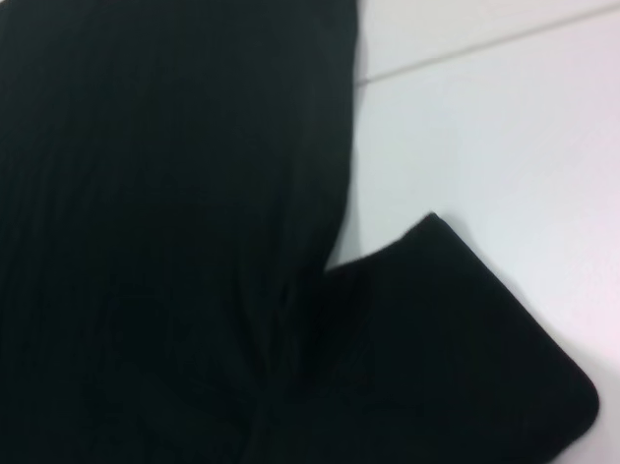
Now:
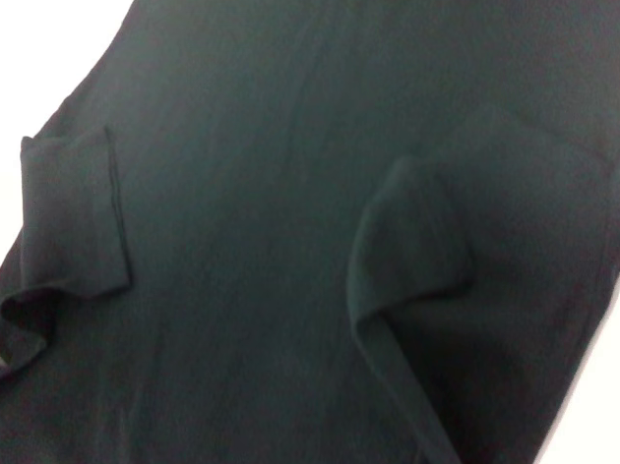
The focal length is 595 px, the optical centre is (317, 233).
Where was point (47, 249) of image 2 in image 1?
out of view
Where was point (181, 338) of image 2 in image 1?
out of view
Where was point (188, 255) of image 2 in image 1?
out of view
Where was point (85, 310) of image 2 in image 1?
out of view
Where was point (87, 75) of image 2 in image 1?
out of view
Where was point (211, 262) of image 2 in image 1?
out of view
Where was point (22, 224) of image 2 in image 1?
out of view
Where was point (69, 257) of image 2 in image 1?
out of view
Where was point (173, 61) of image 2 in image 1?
out of view
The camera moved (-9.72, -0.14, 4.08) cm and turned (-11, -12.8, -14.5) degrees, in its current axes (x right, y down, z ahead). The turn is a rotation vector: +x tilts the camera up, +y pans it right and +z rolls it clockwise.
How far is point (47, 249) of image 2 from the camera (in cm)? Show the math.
Same point in image 1: out of view, so can't triangulate
Depth by eye ≈ 45.3 cm
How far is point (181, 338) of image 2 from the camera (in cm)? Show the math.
Same point in image 1: out of view, so can't triangulate
Depth by eye ≈ 34.9 cm
